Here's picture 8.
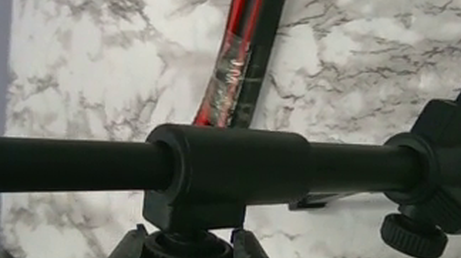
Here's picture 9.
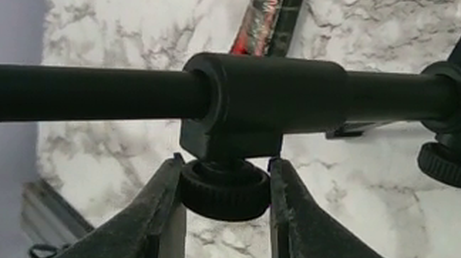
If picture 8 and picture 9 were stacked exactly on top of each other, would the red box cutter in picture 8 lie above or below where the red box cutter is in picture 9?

below

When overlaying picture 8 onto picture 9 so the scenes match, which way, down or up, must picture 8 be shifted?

up

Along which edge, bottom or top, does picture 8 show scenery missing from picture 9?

top

